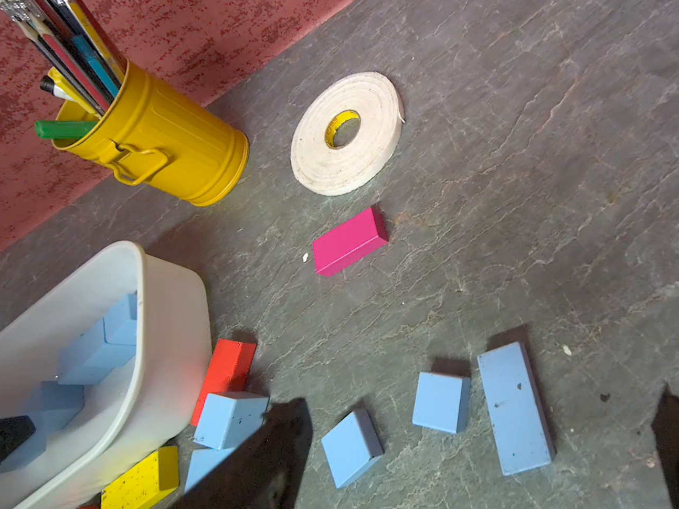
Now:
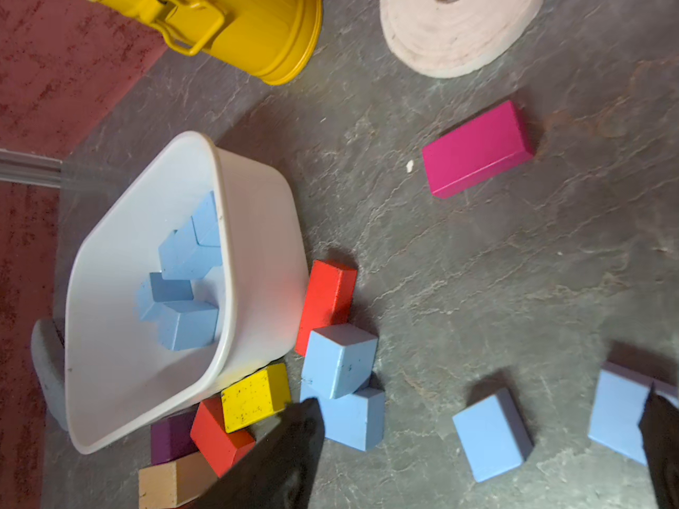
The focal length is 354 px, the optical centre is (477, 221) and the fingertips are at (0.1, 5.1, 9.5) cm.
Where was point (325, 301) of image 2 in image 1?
[224, 371]
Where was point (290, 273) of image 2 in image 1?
[195, 354]
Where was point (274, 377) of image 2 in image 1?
[165, 457]
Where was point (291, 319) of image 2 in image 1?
[191, 393]
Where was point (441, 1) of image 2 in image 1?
[332, 148]
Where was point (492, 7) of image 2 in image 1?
[363, 152]
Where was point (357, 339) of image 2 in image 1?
[249, 396]
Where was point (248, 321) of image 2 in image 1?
[150, 390]
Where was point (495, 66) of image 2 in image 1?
[365, 187]
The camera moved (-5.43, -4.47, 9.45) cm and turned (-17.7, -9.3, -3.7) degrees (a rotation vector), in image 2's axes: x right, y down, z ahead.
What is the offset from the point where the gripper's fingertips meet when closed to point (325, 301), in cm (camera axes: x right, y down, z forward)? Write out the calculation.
Match in image 1: (224, 371)
Lens distortion: small, but non-square pixels can throw off triangulation
Estimated depth ~ 23.4 cm
Right of the camera ~ -10.1 cm
Down from the camera ~ 5.0 cm
From the fingertips = (right, down, depth) - fingertips = (-10.1, 5.0, 23.4) - (0.1, 5.1, 9.5) = (-10.2, -0.1, 13.9) cm
Between the fingers? no
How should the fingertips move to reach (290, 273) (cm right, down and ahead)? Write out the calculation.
Match in image 1: (195, 354)
Lens distortion: small, but non-square pixels can throw off triangulation
Estimated depth ~ 23.8 cm
Right of the camera ~ -12.6 cm
Down from the camera ~ 3.3 cm
From the fingertips = (right, down, depth) - fingertips = (-12.6, 3.3, 23.8) - (0.1, 5.1, 9.5) = (-12.7, -1.8, 14.3) cm
Between the fingers? no
